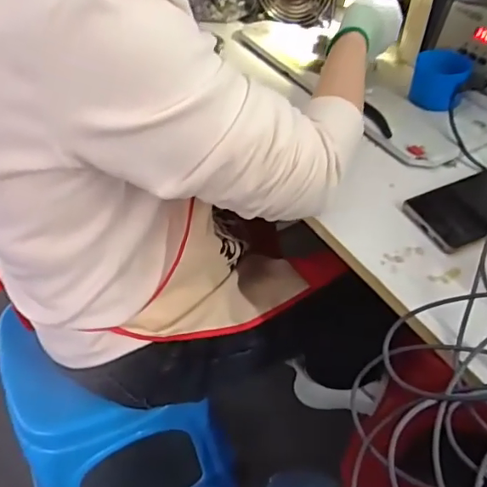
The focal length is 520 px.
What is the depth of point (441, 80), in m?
0.613
